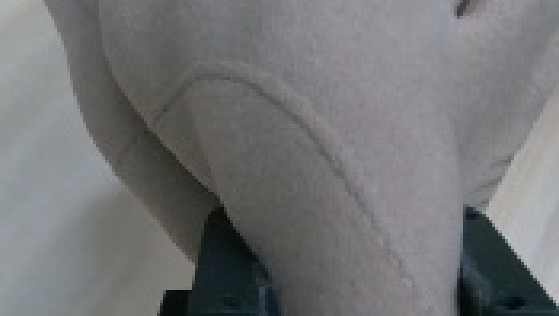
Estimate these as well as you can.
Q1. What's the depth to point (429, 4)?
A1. The depth is 101 mm.

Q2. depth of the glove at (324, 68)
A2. Roughly 90 mm.

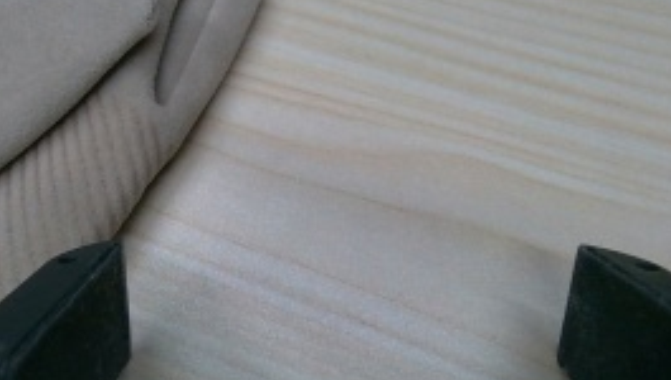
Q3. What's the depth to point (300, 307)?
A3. The depth is 109 mm.

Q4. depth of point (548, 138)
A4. Roughly 134 mm.

